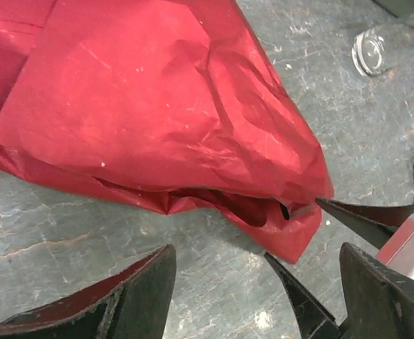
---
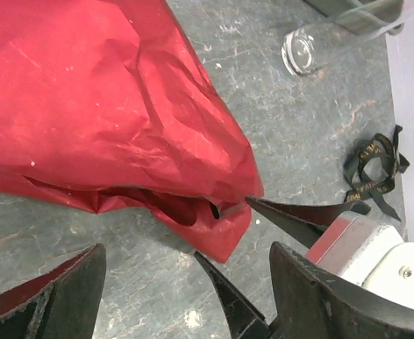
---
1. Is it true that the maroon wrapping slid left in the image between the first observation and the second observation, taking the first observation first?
Yes.
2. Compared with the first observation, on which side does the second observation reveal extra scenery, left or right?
Right.
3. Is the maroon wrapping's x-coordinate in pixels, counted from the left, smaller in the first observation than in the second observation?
No.
